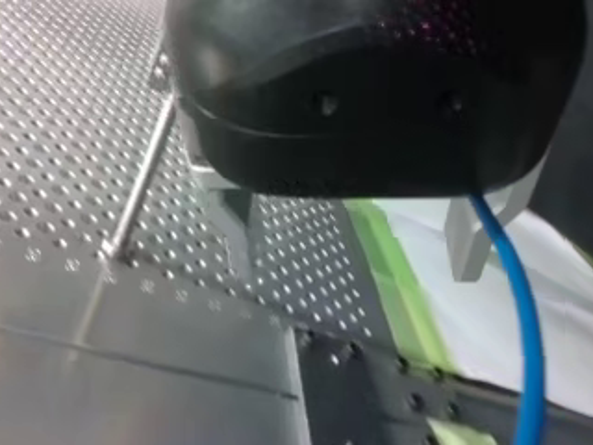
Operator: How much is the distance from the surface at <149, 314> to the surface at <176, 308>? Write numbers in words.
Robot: two centimetres
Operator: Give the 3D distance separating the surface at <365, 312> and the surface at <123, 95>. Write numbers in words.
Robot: twenty-eight centimetres
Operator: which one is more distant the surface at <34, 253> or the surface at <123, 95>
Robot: the surface at <123, 95>
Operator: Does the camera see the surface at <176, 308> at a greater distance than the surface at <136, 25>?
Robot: no
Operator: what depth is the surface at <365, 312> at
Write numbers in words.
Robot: forty centimetres
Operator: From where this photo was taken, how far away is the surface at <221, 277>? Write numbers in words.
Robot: thirty-six centimetres
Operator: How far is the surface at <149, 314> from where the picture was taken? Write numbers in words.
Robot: thirty centimetres
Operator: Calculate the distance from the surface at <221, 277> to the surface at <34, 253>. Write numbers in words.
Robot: eleven centimetres
